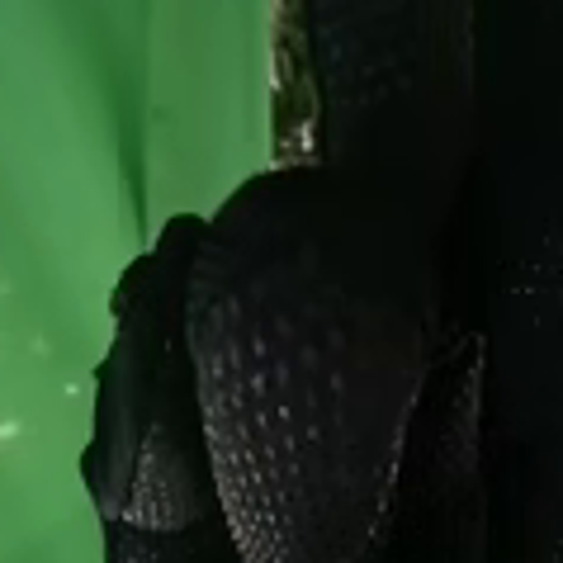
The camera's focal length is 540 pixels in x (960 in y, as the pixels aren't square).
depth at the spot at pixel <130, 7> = 1.20 m
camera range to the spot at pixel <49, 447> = 1.22 m
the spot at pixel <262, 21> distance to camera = 1.32 m
